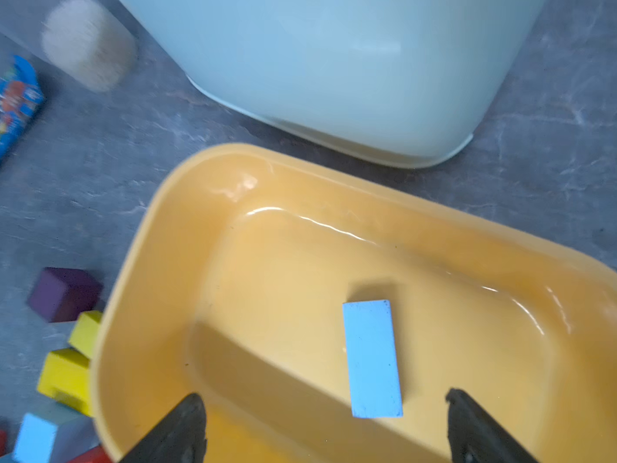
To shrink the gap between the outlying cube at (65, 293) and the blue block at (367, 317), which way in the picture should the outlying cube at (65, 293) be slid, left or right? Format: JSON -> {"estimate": "right"}
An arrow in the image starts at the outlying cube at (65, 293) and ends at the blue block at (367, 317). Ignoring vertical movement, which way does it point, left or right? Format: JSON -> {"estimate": "right"}
